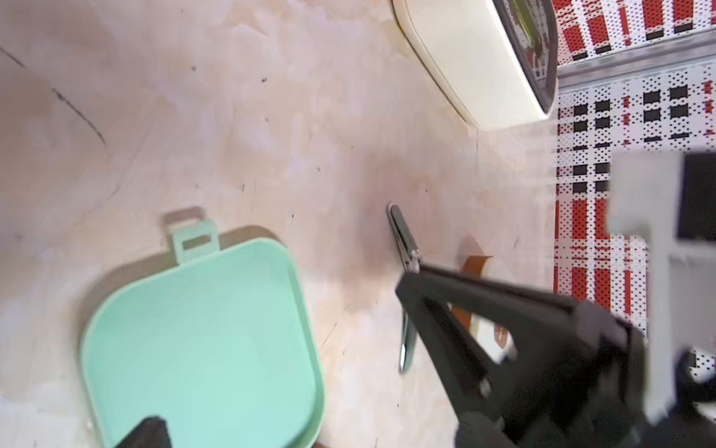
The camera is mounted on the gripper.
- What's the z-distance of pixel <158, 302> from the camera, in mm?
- 148 mm
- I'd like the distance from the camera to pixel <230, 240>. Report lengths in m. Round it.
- 0.18 m
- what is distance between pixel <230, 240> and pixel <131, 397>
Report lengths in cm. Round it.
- 7 cm
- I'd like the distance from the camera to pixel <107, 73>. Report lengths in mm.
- 134 mm
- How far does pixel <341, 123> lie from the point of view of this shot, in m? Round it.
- 0.25 m
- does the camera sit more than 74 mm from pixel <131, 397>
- Yes
